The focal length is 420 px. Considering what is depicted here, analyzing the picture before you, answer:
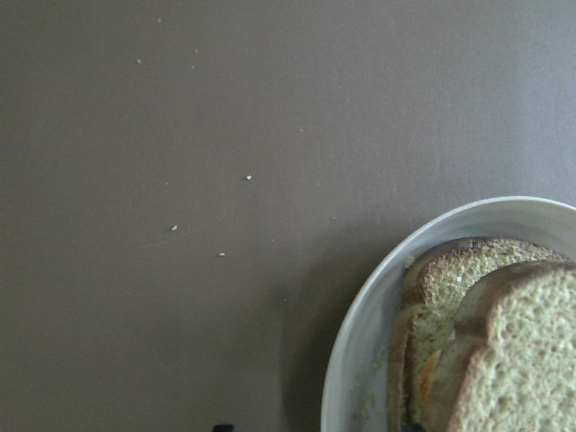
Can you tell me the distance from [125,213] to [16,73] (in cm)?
7.7

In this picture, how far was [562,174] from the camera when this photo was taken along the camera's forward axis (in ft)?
0.792

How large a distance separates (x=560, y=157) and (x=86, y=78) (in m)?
0.256

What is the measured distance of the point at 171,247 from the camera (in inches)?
7.52

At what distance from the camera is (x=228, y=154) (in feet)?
0.655

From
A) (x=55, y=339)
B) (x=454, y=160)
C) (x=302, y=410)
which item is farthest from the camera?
(x=454, y=160)

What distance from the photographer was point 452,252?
0.197m

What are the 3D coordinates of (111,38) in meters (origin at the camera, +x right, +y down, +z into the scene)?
(-0.081, -0.083, 0.192)

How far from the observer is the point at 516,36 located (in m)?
0.241

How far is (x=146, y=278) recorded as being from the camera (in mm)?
188

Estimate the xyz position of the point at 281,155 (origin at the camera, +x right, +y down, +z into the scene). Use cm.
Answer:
(-0.4, -3.1, 20.5)

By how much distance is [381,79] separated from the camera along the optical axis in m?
0.220

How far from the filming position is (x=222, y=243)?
196mm

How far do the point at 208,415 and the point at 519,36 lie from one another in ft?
0.867

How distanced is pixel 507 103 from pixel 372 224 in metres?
0.109

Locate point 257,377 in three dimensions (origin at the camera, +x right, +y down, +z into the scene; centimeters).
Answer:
(-1.4, 7.4, 19.5)

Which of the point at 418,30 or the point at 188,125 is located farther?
the point at 418,30

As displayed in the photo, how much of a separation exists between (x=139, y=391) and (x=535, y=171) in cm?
23.6

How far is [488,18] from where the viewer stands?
0.781ft

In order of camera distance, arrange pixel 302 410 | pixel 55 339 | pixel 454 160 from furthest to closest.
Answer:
1. pixel 454 160
2. pixel 302 410
3. pixel 55 339

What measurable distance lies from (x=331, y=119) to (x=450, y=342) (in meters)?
0.118

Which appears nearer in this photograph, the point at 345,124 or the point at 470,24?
the point at 345,124
